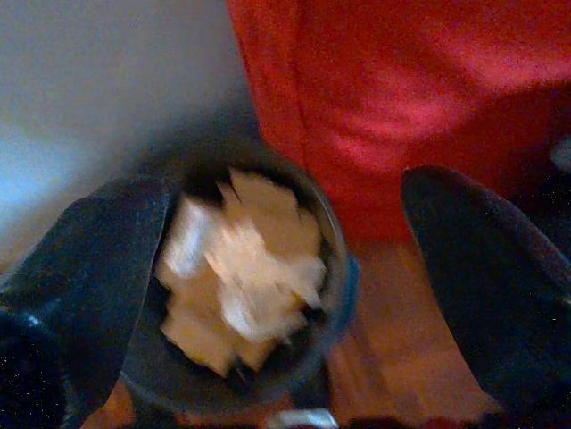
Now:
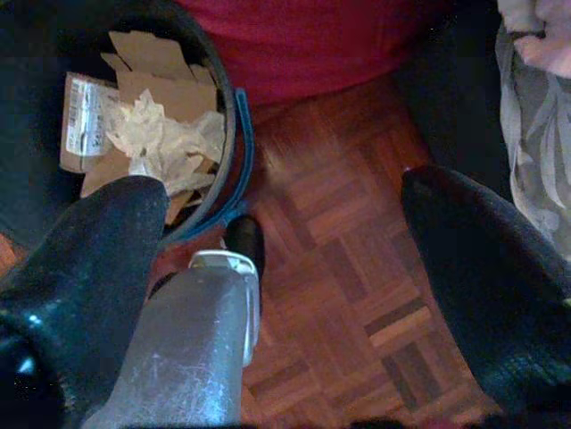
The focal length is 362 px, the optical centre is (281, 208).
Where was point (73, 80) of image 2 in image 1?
[188, 206]
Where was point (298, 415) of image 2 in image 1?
out of view
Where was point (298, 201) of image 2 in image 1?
[374, 342]
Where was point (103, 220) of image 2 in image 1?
on the gripper
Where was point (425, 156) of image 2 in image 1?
hidden
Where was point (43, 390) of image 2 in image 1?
on the gripper
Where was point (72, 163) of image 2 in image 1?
[168, 279]
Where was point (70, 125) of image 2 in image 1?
[175, 245]
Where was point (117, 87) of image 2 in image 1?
[222, 212]
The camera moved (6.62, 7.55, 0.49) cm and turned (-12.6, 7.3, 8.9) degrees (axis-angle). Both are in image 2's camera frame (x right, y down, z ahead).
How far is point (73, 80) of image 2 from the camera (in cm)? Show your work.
In image 1: (188, 206)
Lens distortion: small
Without the rotation = (188, 206) rotated by (12.6, -7.3, -8.9) degrees = (129, 143)
Disparity in y = 143 - 80 = 63 px
Pixels from centre = 143 - 208 = -65 px
Depth = (focal length * move down - pixels from centre * move ahead) / disparity = (362 * 7.55 - (-65) * 0.49) / 63 = (2733.1 - (-31.85)) / 63 = 2764.95 / 63 = 43.9 cm
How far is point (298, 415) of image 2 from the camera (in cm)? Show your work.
In image 1: out of view, so can't triangulate
Depth: about 66.7 cm
